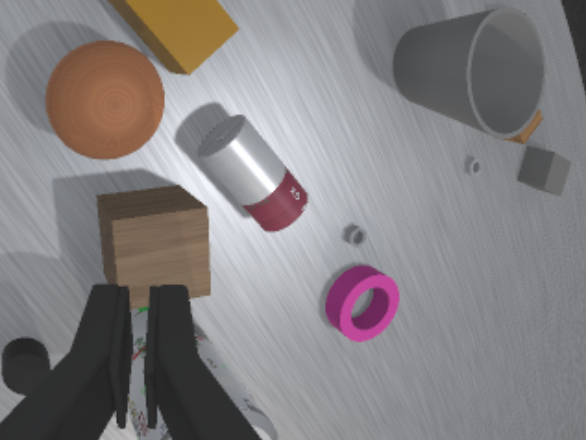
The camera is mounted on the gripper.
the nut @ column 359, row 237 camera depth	37.2 centimetres
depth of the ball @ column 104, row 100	21.5 centimetres
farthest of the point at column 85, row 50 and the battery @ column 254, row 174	the battery @ column 254, row 174
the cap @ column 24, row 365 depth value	26.8 centimetres
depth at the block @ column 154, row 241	25.4 centimetres
